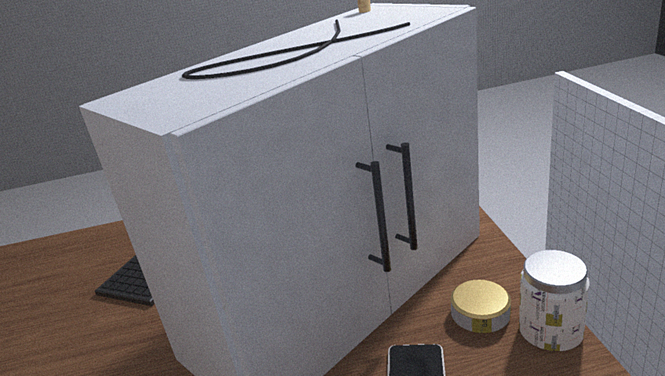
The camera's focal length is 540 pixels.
### What's the straight distance from the can seen at (481, 306) over to the jar seen at (554, 300)? (in cm) Format: JSON
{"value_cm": 11.6}

### Report the depth value at the spot at (445, 205). (in cm) Format: JSON
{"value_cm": 85.9}

### How far does the camera sit from the jar seen at (554, 300)? (in cm) Format: JSON
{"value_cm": 67.6}

### Can you tell how much farther the camera is from the spot at (474, 225) than from the spot at (420, 344)? (in cm) Format: JSON
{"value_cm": 18.3}

### What depth would a depth sensor at the camera report for the can seen at (481, 306)? (in cm) Format: JSON
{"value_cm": 76.6}

### Camera-to-spot at (383, 367) range? (in cm) Format: JSON
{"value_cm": 73.9}

